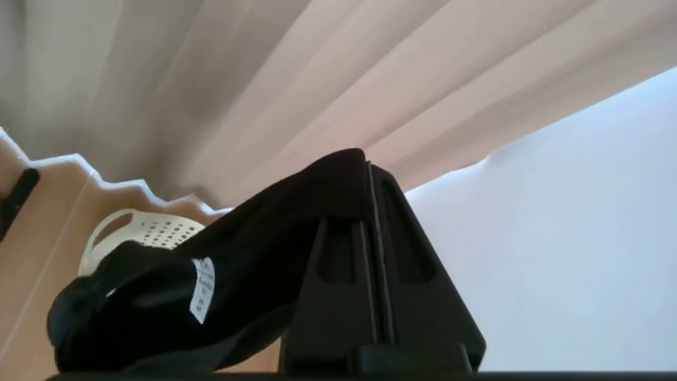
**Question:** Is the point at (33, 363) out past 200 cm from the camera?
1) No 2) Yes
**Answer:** 1

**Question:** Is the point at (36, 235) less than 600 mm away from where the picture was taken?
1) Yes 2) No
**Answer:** 2

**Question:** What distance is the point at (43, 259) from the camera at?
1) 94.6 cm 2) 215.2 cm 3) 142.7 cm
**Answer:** 1

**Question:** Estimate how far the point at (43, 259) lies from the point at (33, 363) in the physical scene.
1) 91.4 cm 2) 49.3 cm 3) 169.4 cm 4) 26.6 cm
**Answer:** 4

